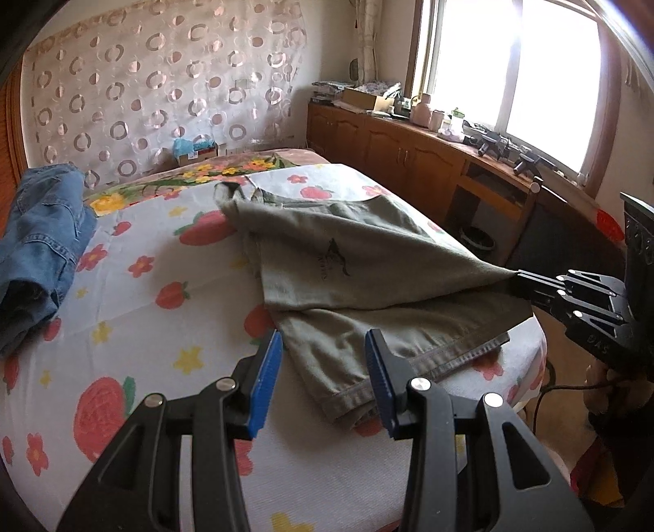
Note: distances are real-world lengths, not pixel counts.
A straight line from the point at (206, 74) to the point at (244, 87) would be 336 mm long.
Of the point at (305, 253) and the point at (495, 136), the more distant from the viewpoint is the point at (495, 136).
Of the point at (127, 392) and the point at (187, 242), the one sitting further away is the point at (187, 242).
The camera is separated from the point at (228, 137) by 1693 mm.
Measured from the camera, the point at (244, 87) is 1478 mm away.
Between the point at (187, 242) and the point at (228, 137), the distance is 1874 mm.
